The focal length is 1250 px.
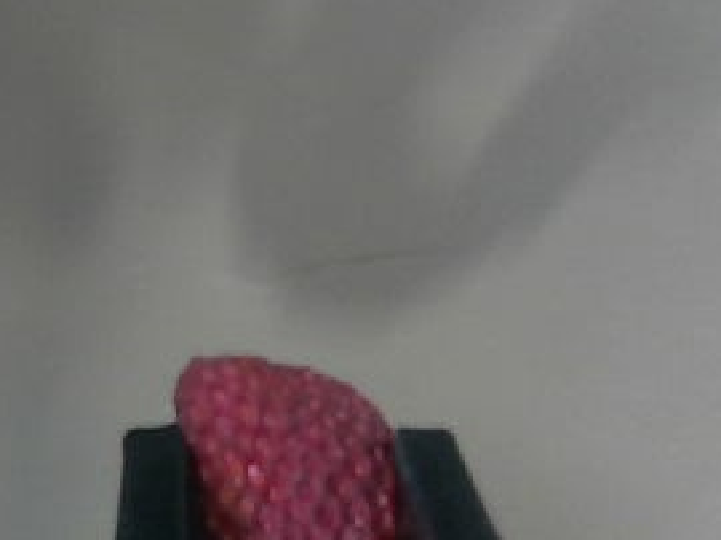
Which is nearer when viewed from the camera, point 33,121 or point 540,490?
point 33,121

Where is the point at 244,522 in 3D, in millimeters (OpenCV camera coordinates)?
(-13, 29, 145)

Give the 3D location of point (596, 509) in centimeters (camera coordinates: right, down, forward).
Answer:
(4.1, 4.2, 22.8)

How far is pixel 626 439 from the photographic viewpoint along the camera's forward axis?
0.21 m

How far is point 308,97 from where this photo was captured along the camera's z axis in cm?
15.6

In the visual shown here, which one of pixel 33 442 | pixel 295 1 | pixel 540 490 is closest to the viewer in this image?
pixel 295 1

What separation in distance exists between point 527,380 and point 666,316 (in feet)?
0.07

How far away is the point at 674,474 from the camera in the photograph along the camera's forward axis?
0.22 metres

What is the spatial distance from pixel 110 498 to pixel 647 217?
9.8 centimetres

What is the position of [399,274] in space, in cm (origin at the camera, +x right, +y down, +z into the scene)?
(0.5, 0.1, 18.0)

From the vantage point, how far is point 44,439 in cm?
19.6

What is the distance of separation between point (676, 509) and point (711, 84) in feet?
0.31

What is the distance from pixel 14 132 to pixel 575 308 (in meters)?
0.09

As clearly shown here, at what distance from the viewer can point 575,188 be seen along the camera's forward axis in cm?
17.3

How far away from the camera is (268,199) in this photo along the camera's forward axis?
0.17 meters

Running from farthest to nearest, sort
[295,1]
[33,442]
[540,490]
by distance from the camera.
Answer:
[540,490], [33,442], [295,1]

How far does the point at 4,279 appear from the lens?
0.561 ft

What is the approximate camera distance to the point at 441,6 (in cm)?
14.9

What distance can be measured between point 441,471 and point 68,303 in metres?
0.06

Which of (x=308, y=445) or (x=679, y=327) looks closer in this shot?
(x=308, y=445)

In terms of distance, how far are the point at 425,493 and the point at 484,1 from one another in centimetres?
5.8

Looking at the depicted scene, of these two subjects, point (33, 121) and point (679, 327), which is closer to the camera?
point (33, 121)

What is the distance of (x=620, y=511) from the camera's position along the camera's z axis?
0.754 ft
